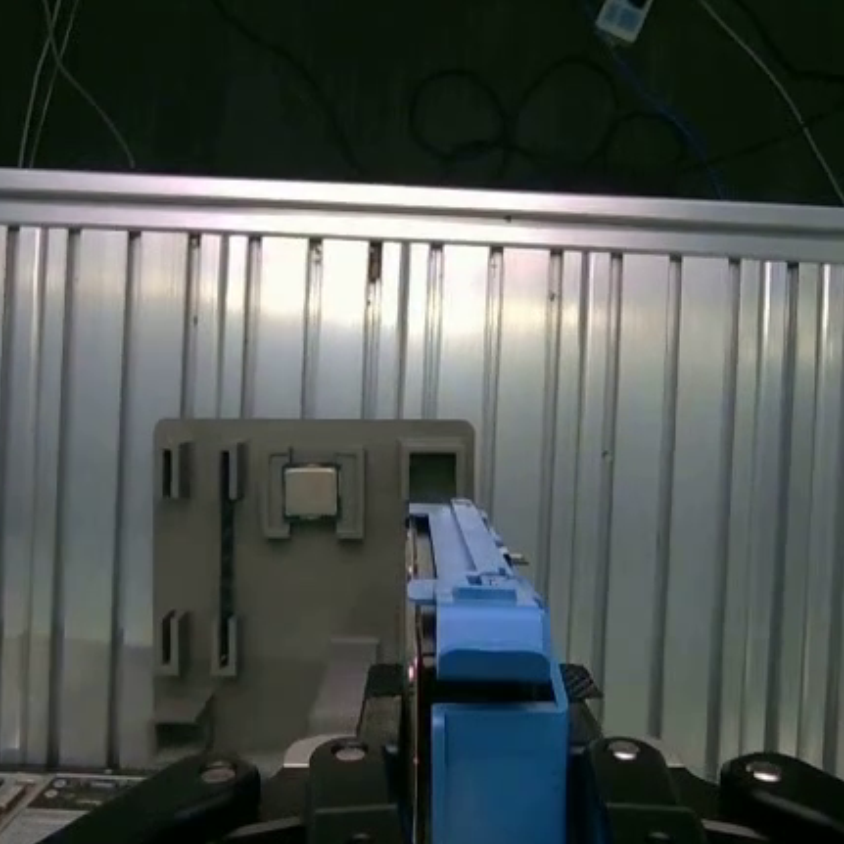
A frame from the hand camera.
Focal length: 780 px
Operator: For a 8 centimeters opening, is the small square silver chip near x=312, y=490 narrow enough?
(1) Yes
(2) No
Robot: (1)
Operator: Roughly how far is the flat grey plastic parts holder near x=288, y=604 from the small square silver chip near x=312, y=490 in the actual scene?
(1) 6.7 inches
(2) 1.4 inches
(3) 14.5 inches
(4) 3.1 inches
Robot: (4)
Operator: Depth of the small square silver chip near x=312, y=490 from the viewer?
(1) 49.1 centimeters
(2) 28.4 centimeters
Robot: (1)
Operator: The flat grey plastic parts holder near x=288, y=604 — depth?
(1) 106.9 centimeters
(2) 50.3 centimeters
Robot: (2)
